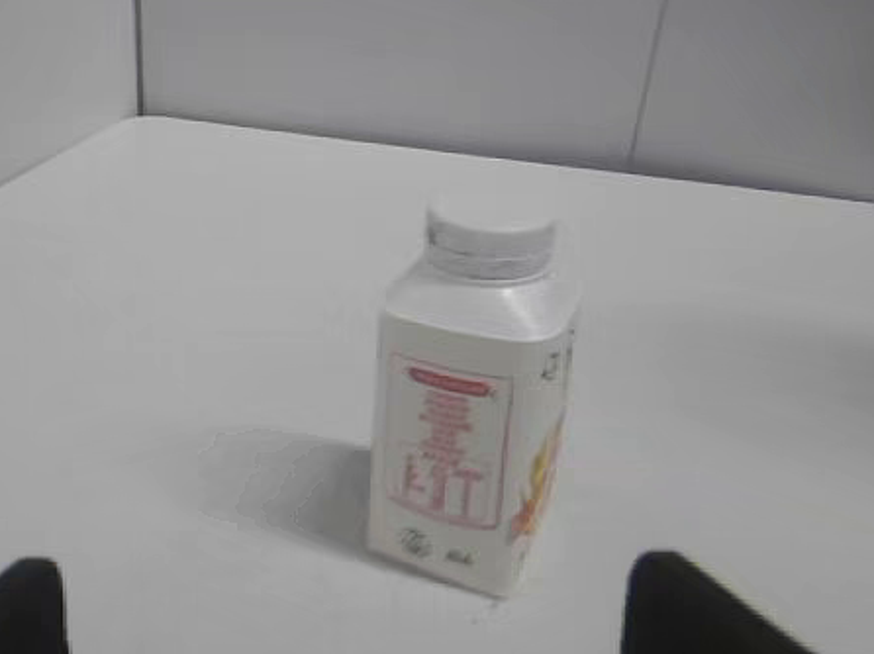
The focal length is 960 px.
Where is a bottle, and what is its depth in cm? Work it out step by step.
Position in the image: (475, 404)
Endpoints: (452, 583), (487, 214)
Apparent size = sqrt((487 - 452)**2 + (583 - 214)**2) = 371 px
Real size ~ 14.2 cm
Depth = focal length * real size / apparent size = 960 * 14.2 / 371 = 36.7 cm
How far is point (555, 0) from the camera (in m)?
0.756
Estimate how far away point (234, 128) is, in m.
0.869
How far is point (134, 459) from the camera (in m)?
0.431
